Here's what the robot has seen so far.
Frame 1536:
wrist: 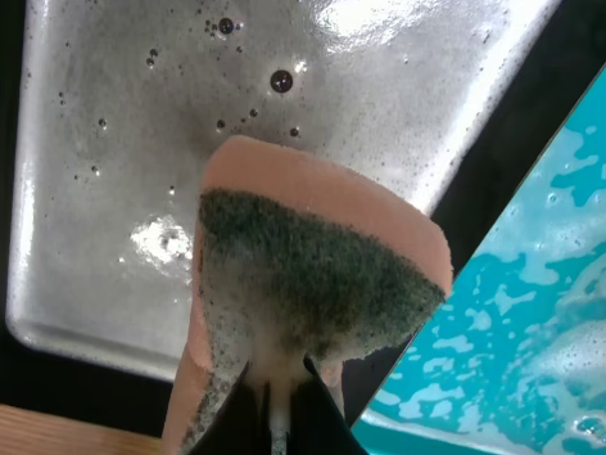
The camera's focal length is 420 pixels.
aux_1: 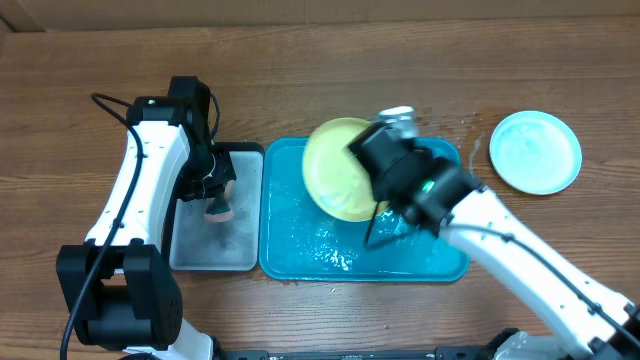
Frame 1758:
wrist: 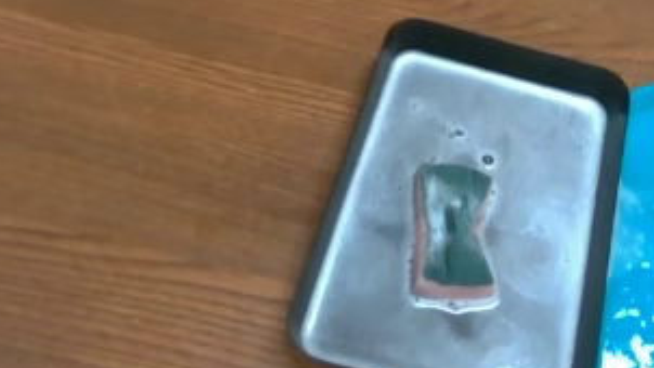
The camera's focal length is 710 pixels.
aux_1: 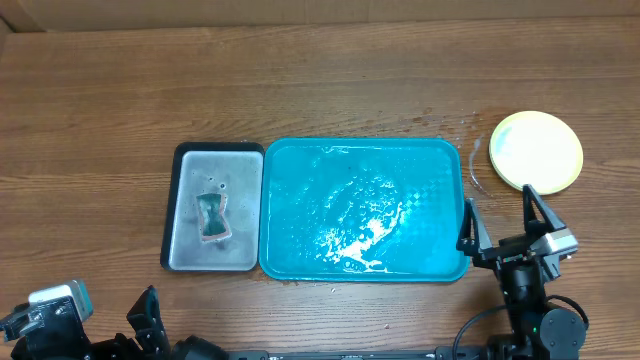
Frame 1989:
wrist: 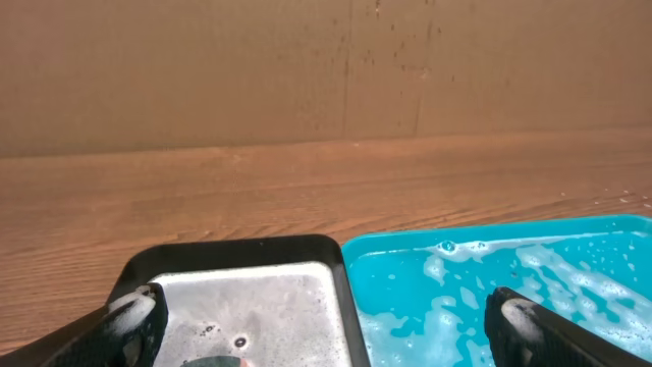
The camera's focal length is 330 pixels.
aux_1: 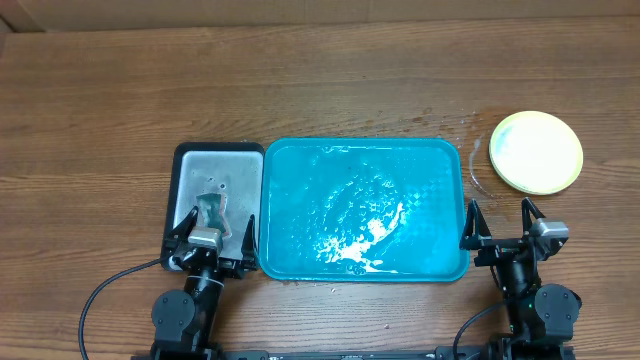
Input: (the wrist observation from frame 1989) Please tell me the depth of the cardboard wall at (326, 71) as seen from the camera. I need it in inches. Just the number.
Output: 22.5
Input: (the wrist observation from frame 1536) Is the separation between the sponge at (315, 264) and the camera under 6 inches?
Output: yes
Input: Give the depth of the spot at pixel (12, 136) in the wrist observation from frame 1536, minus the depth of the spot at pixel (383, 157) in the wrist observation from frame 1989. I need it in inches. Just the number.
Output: -16.1
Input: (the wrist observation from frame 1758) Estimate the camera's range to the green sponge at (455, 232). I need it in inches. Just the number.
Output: 18.1
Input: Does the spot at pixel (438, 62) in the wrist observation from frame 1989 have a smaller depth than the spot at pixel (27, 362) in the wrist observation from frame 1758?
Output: no
